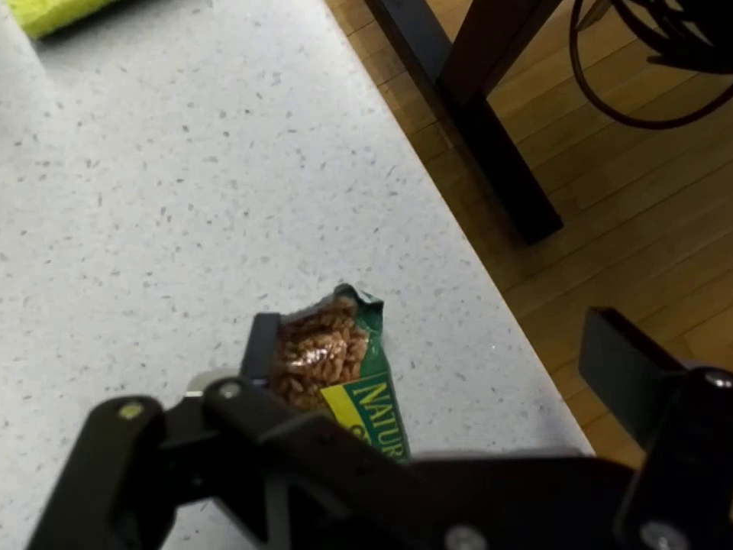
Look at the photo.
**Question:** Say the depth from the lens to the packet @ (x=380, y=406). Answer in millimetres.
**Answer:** 211

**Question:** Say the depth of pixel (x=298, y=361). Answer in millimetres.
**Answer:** 208

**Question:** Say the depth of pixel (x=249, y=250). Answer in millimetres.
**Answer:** 221

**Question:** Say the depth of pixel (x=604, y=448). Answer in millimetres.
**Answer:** 1085

